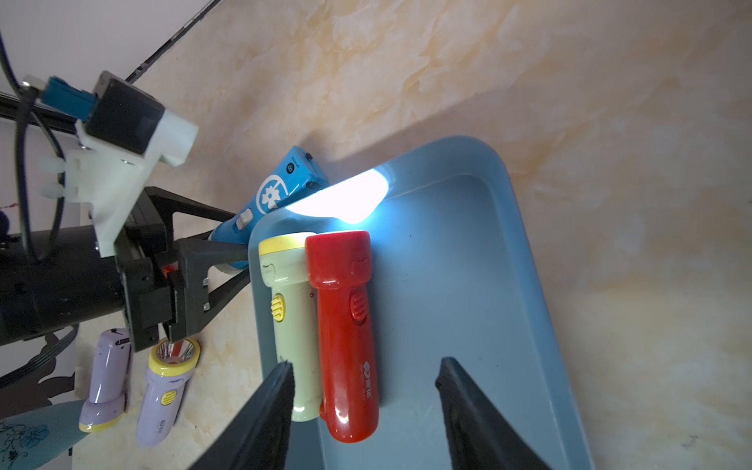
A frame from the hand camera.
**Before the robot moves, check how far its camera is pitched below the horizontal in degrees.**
62°.

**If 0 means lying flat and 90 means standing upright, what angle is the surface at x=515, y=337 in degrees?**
2°.

